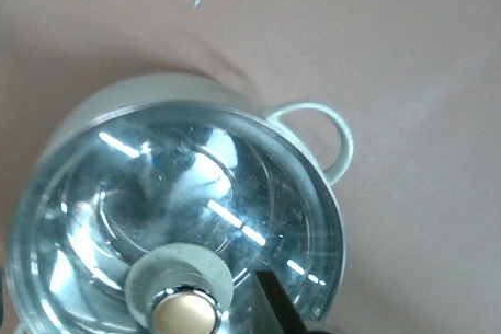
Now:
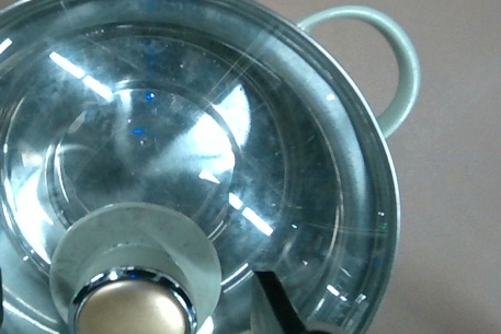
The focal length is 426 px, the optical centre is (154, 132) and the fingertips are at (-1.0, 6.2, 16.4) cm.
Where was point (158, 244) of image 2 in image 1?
[193, 268]
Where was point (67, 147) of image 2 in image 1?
[109, 195]
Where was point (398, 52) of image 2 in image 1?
[340, 129]
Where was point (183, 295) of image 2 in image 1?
[212, 298]
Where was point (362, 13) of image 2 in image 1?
[314, 108]
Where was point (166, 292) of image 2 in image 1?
[201, 297]
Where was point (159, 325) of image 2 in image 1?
[200, 317]
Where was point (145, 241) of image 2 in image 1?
[185, 266]
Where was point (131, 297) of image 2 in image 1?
[181, 303]
